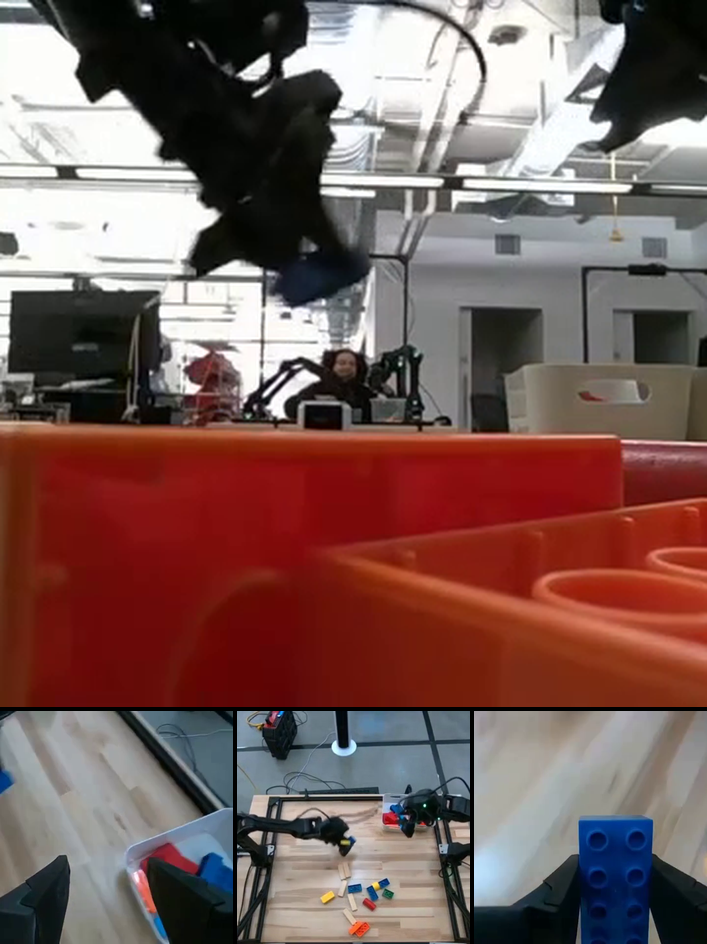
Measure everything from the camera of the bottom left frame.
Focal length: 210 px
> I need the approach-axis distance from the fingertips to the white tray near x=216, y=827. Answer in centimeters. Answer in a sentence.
The gripper's remaining advance to be level with the white tray near x=216, y=827 is 23.6 centimeters.
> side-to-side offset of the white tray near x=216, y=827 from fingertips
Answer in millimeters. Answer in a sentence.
The lateral offset of the white tray near x=216, y=827 from the gripper fingertips is 204 millimeters right.
